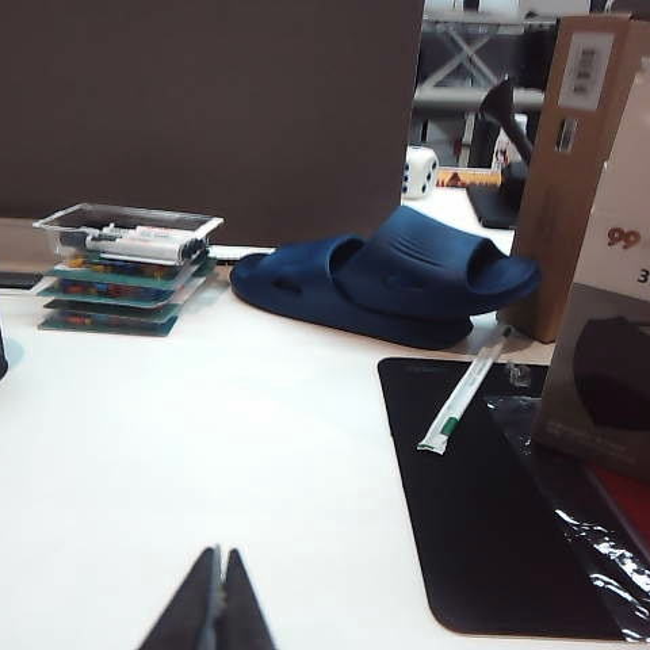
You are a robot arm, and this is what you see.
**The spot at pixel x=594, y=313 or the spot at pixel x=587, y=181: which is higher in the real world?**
The spot at pixel x=587, y=181.

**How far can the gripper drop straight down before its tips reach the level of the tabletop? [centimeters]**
~19.3 cm.

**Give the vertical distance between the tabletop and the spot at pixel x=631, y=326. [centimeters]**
~11.3 cm.

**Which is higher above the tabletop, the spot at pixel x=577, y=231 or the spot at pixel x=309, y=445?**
The spot at pixel x=577, y=231.

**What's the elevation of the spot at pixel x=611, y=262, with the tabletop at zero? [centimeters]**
~15.0 cm.

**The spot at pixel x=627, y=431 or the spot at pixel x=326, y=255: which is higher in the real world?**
The spot at pixel x=326, y=255.

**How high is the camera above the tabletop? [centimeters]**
~26.7 cm.

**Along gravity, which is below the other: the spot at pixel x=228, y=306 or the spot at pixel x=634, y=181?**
The spot at pixel x=228, y=306.

